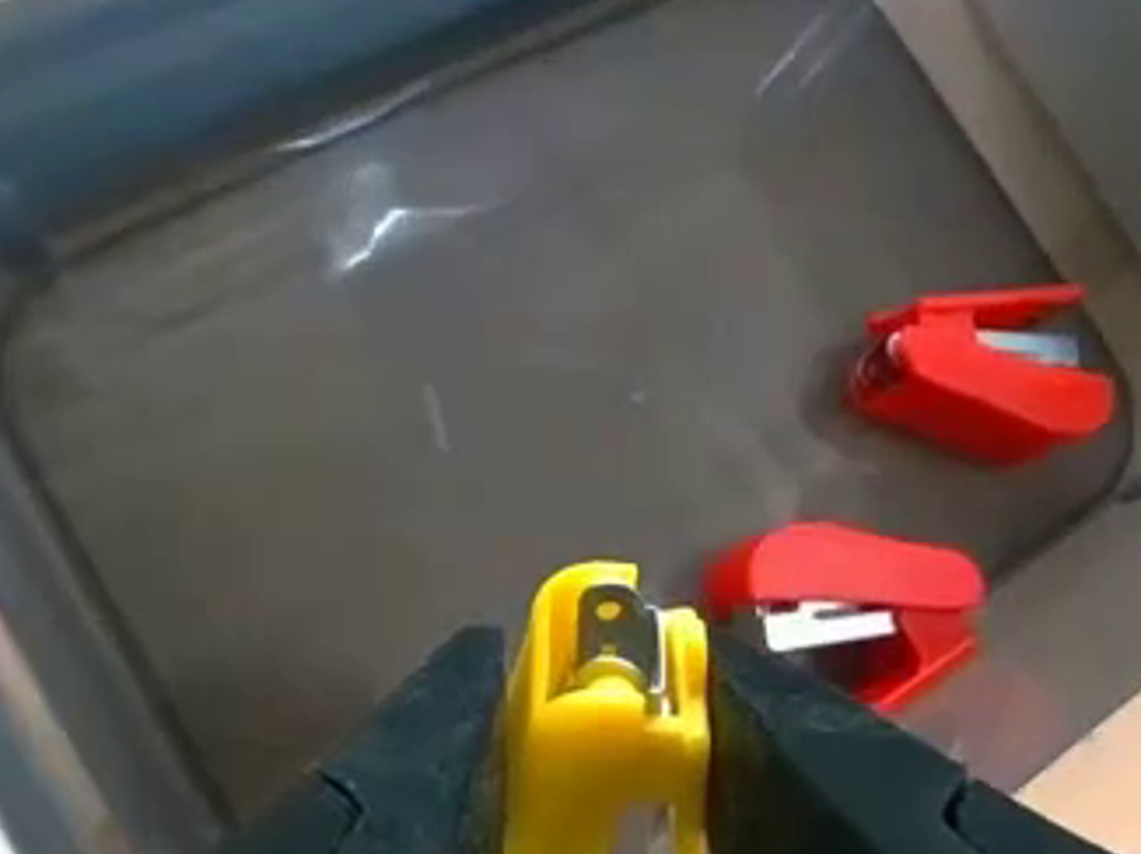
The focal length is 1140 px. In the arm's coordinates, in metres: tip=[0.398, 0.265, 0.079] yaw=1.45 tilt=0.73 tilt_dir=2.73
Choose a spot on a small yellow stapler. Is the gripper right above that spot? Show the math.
Small yellow stapler: at (589, 736)
Spot straight below the gripper: (599, 702)
Offset right in the picture ≈ -0.006 m
Offset up in the picture ≈ -0.006 m
Picture right, in the arm's axes = (cos(yaw), sin(yaw)) = (cos(1.45), sin(1.45)) = (0.121, 0.993)
Picture up, in the arm's axes = (-sin(yaw), cos(yaw)) = (-0.993, 0.121)
Move = offset right · picture right + offset up · picture up = -0.006 · (0.121, 0.993) + (-0.006) · (-0.993, 0.121) = (0.005, -0.007) m
Goal = tip + move = (0.398, 0.265) + (0.005, -0.007) = (0.403, 0.258) m
Length of the move = √(0.005² + (-0.007)²) = 0.009 m
Lined up (within 0.02 m)? 0.009 < 0.02, so yes
